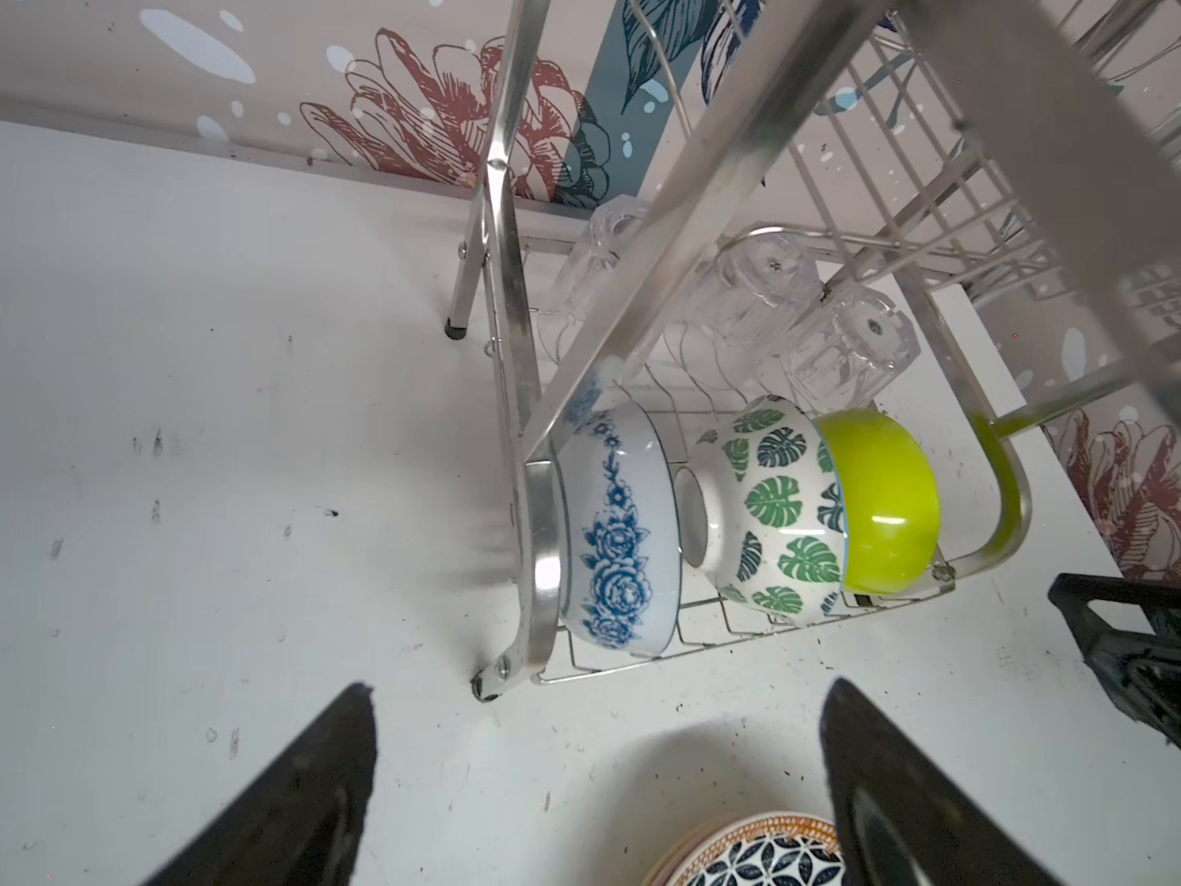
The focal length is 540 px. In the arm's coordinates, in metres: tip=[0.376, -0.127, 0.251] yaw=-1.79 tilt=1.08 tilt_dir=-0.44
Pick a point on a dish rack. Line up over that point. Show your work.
Dish rack: at (902, 9)
Spot straight below the gripper: (420, 746)
Gap right in the picture ≈ 0.015 m
Gap up in the picture ≈ 0.077 m
Picture right, in the arm's axes = (cos(yaw), sin(yaw)) = (cos(-1.79), sin(-1.79)) = (-0.217, -0.976)
Picture up, in the arm's axes = (-sin(yaw), cos(yaw)) = (0.976, -0.217)
Move = gap right × picture right + gap up × picture up = 0.015 × (-0.217, -0.976) + 0.077 × (0.976, -0.217) = (0.072, -0.031) m
Goal = tip + move = (0.376, -0.127) + (0.072, -0.031) = (0.448, -0.158) m
Distance to move = √(0.072² + (-0.031)²) = 0.078 m
Lined up already (within 0.02 m)? 0.078 ≥ 0.02, so no
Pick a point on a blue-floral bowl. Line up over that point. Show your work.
Blue-floral bowl: at (622, 583)
Spot straight below the gripper: (420, 746)
Gap right in the picture ≈ 0.056 m
Gap up in the picture ≈ 0.050 m
Picture right, in the arm's axes = (cos(yaw), sin(yaw)) = (cos(-1.79), sin(-1.79)) = (-0.217, -0.976)
Picture up, in the arm's axes = (-sin(yaw), cos(yaw)) = (0.976, -0.217)
Move = gap right × picture right + gap up × picture up = 0.056 × (-0.217, -0.976) + 0.050 × (0.976, -0.217) = (0.037, -0.066) m
Goal = tip + move = (0.376, -0.127) + (0.037, -0.066) = (0.413, -0.193) m
Distance to move = √(0.037² + (-0.066)²) = 0.076 m
Lined up already (within 0.02 m)? 0.076 ≥ 0.02, so no
